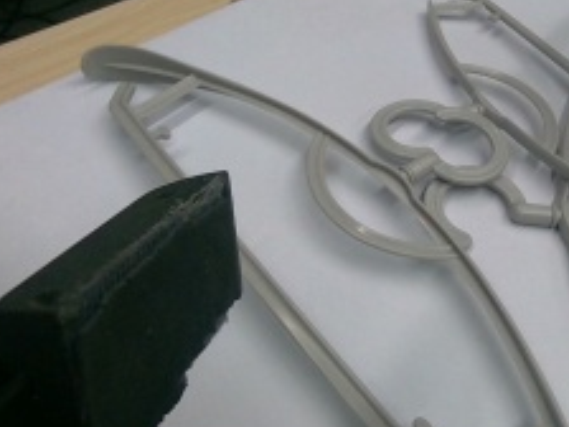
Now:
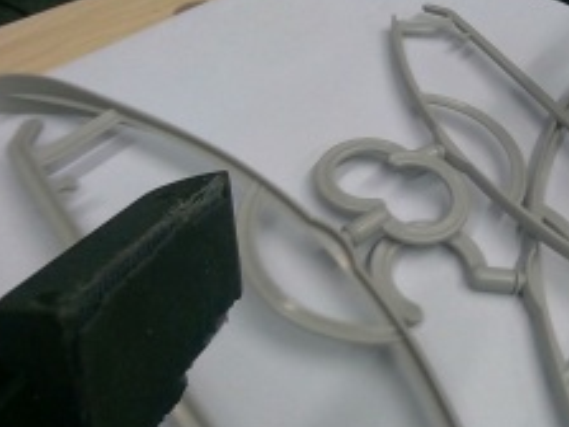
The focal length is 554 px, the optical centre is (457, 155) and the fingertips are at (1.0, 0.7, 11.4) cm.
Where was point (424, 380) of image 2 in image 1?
[480, 289]
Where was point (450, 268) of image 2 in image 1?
[494, 205]
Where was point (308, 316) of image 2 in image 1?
[378, 237]
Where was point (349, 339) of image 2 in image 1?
[414, 255]
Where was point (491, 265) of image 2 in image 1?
[530, 202]
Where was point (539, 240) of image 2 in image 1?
out of view
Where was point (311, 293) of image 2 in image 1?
[377, 221]
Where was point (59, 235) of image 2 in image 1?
[162, 174]
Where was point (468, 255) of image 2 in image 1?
[509, 194]
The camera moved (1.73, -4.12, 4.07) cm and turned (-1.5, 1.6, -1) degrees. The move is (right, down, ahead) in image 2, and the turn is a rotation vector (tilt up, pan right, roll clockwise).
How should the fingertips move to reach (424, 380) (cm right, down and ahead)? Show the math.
In image 1: (480, 289)
Lens distortion: small
With the camera's turn undone = (480, 289) rotated by (1.5, -1.6, 1) degrees = (462, 274)
Parallax in y = 274 − 380 = -106 px
Pixels from centre = 274 − 155 = 119 px
Depth = (focal length × move down − pixels from centre × move ahead) / parallax = (554 × (-4.12) − 119 × 4.07) / (-106) = (-2282.48 − 484.33) / (-106) = -2766.81 / (-106) = 26.1 cm
Right of the camera = (x − centre x) × depth / focal length = (424 − 457) × 26.1 / 554 = -1.6 cm
Down from the camera = (y − centre y) × depth / focal length = (380 − 155) × 26.1 / 554 = 10.6 cm
From the fingertips = (right, down, depth) − fingertips = (-1.6, 10.6, 26.1) − (1.0, 0.7, 11.4) = (-2.6, 9.9, 14.7) cm
Would closing now pinch that exact spot? no
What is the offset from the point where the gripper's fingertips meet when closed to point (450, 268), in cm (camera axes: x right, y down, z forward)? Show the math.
In image 1: (494, 205)
Lens distortion: small
With the camera's turn undone = (494, 205) rotated by (1.5, -1.6, 1) degrees = (478, 191)
Parallax in y = 191 − 268 = -77 px
Pixels from centre = 191 − 155 = 36 px
Depth = (focal length × move down − pixels from centre × move ahead) / parallax = (554 × (-4.12) − 36 × 4.07) / (-77) = (-2282.48 − 146.52) / (-77) = -2429 / (-77) = 31.5 cm
Right of the camera = (x − centre x) × depth / focal length = (450 − 457) × 31.5 / 554 = -0.4 cm
Down from the camera = (y − centre y) × depth / focal length = (268 − 155) × 31.5 / 554 = 6.4 cm
From the fingertips = (right, down, depth) − fingertips = (-0.4, 6.4, 31.5) − (1.0, 0.7, 11.4) = (-1.4, 5.7, 20.1) cm
Would closing now pinch that exact spot? no
